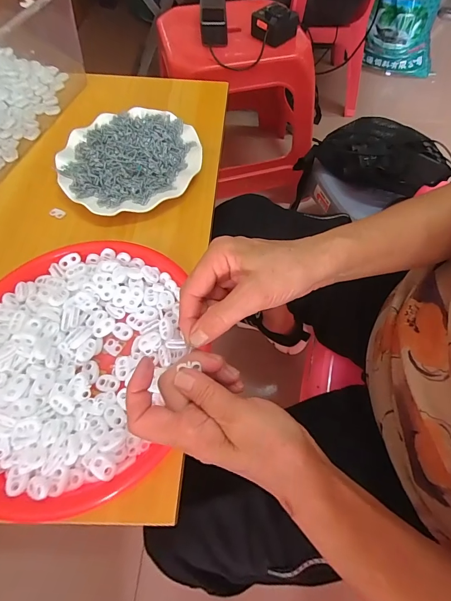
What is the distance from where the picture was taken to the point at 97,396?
1.172 ft

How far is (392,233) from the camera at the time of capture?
0.962 ft

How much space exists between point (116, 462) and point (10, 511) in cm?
7.6

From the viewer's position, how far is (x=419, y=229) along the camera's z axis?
0.975ft

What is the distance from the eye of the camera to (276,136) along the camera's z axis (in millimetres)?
1100

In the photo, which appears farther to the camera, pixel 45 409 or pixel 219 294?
pixel 45 409

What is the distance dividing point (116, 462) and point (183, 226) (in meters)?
0.25

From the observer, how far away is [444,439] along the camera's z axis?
0.30 metres

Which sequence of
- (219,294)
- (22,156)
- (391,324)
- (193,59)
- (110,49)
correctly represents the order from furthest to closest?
(110,49), (193,59), (22,156), (391,324), (219,294)

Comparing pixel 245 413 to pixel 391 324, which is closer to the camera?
pixel 245 413

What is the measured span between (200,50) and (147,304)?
56.6 centimetres

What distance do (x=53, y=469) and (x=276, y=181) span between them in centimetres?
78.9

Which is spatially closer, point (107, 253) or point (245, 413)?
point (245, 413)

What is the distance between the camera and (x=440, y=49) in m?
1.27

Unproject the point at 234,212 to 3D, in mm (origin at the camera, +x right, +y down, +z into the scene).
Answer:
(16, -133, 483)

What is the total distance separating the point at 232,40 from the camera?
2.016ft

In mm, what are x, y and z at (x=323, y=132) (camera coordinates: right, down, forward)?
(362, -624, 1127)

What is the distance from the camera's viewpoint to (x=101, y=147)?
457mm

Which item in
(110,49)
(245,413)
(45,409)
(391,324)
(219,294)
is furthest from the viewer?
(110,49)

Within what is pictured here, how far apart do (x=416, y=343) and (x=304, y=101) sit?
0.65 meters

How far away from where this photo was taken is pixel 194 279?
0.27m

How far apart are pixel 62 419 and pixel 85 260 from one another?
0.526ft

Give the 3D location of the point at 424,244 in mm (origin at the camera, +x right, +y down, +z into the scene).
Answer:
(195, -56, 307)
